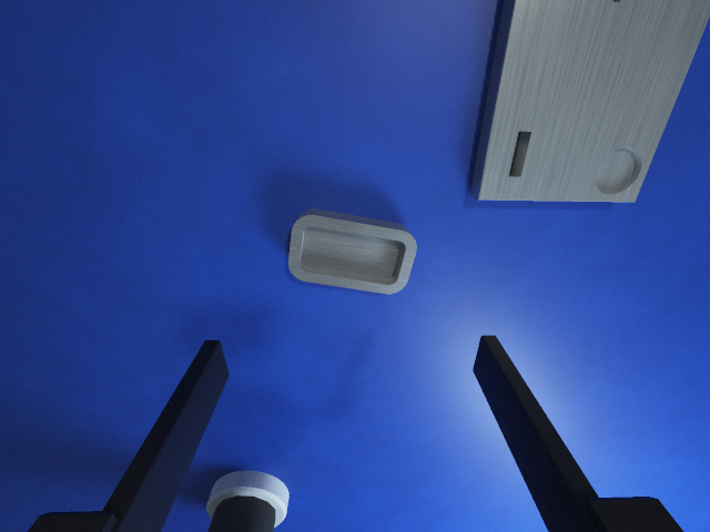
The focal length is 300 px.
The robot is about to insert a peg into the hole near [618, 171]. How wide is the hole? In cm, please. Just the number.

3

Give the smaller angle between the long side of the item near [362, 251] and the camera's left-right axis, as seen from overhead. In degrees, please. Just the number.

11

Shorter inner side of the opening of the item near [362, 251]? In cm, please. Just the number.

4

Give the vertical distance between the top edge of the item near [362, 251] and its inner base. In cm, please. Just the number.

1

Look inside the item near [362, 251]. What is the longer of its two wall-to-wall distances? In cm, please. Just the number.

7

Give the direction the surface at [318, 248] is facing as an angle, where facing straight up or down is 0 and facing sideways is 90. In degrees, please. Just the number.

0

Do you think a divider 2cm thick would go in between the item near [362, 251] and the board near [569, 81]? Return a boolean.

true

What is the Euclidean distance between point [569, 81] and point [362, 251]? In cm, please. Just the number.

16

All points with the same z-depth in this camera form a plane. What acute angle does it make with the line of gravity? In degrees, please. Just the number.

65

